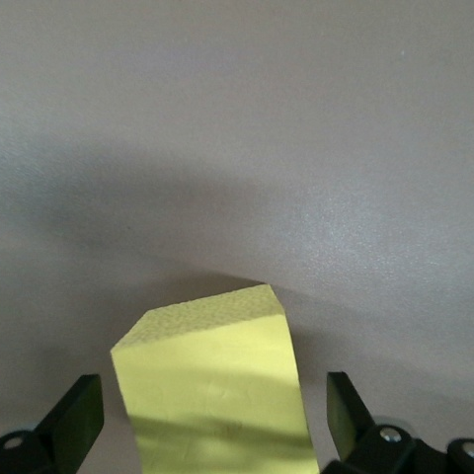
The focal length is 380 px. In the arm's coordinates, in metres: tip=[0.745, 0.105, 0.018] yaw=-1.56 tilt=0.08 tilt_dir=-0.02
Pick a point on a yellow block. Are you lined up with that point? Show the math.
Yellow block: pixel (205, 369)
Where the gripper would land: (215, 377)
Gap right in the image ≈ 0.000 m
Gap up in the image ≈ 0.017 m
Image right, in the arm's axes = (cos(yaw), sin(yaw)) = (cos(-1.56), sin(-1.56)) = (0.011, -1.000)
Image up, in the arm's axes = (-sin(yaw), cos(yaw)) = (1.000, 0.011)
Move = gap right · image right + gap up · image up = 0.000 · (0.011, -1.000) + 0.017 · (1.000, 0.011) = (0.017, 0.000) m
Target = tip + move = (0.745, 0.105) + (0.017, 0.000) = (0.762, 0.105) m
Length of the move = √(0.017² + 0.000²) = 0.017 m
Lined up (within 0.02 m)? 0.017 < 0.02, so yes
